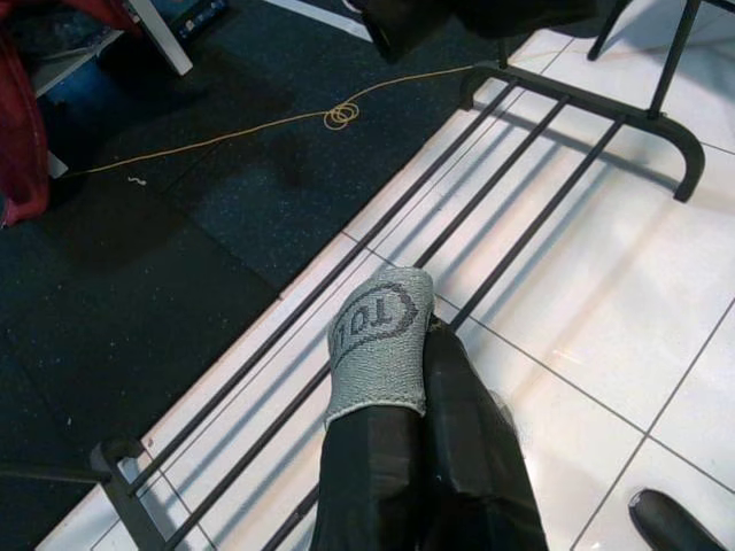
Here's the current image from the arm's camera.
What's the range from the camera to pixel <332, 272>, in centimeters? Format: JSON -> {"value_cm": 79.0}
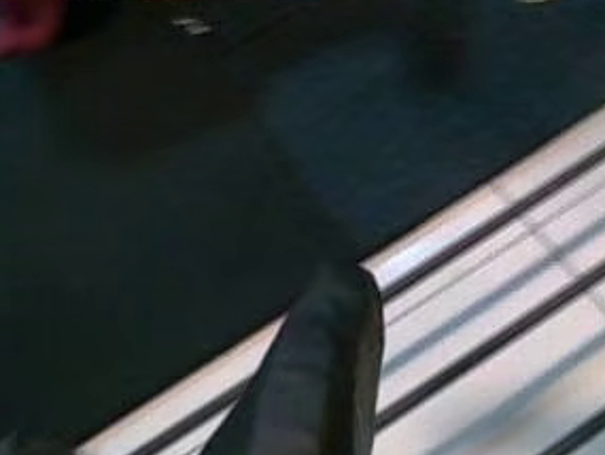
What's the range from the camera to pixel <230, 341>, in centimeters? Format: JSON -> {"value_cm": 92.2}
